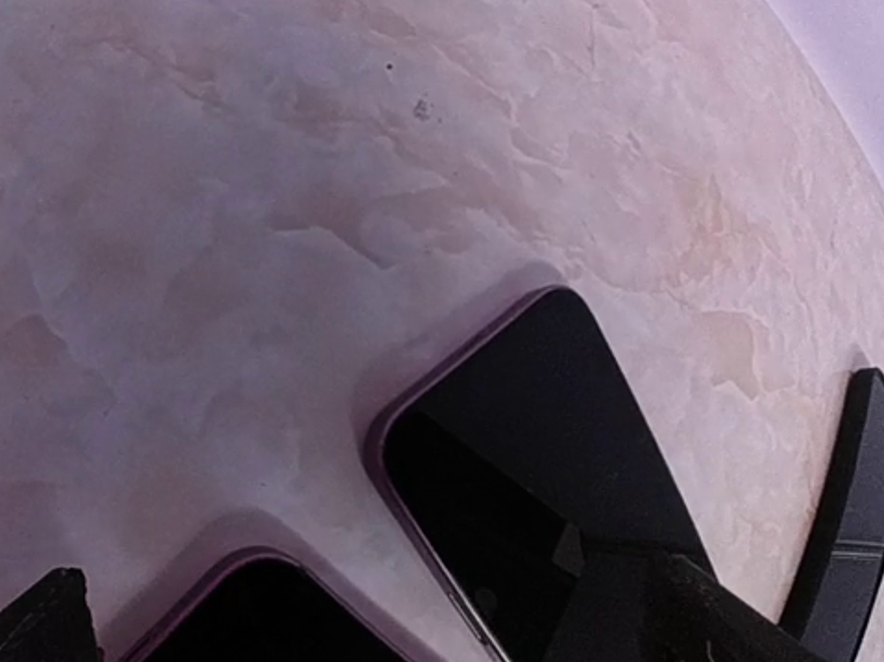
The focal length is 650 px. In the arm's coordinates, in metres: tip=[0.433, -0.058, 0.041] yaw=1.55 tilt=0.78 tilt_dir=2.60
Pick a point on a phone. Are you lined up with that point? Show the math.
Phone: at (518, 466)
Spot straight below the gripper: (305, 573)
Error right in the image ≈ 0.051 m
Error up in the image ≈ 0.018 m
Image right, in the arm's axes = (cos(yaw), sin(yaw)) = (cos(1.55), sin(1.55)) = (0.021, 1.000)
Image up, in the arm's axes = (-sin(yaw), cos(yaw)) = (-1.000, 0.021)
Move = error right * image right + error up * image up = 0.051 * (0.021, 1.000) + 0.018 * (-1.000, 0.021) = (-0.017, 0.051) m
Goal = tip + move = (0.433, -0.058) + (-0.017, 0.051) = (0.416, -0.007) m
Distance to move = sqrt((-0.017)^2 + 0.051^2) = 0.054 m
Lined up (within 0.02 m)? 0.054 >= 0.02, so no
